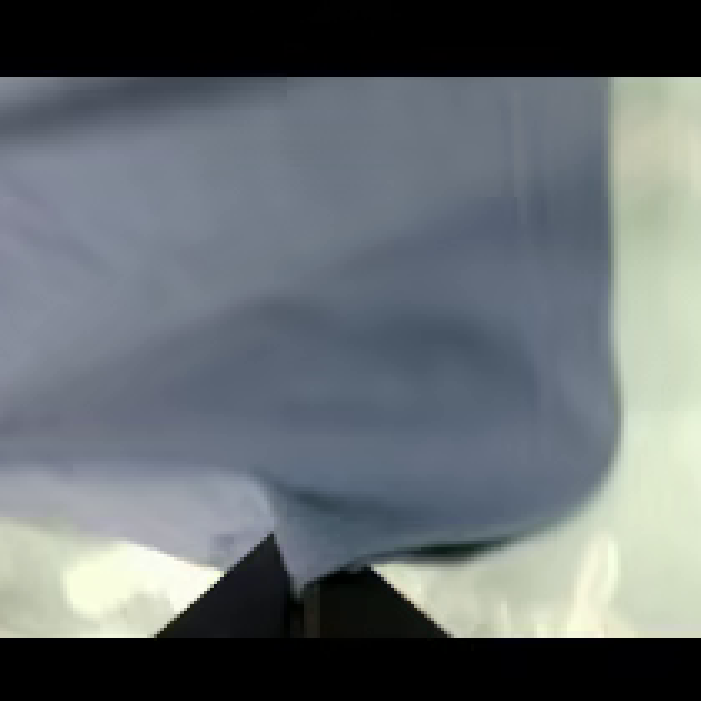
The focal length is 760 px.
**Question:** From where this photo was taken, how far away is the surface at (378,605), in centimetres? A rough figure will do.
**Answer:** 14 cm.

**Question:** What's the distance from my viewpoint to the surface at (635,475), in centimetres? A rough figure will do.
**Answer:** 21 cm.

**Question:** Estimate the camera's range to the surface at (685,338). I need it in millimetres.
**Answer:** 185 mm.

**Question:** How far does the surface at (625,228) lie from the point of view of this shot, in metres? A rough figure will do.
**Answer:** 0.18 m.

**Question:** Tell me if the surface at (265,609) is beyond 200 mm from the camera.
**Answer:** No.

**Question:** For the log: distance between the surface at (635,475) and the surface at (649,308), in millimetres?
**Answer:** 49 mm.

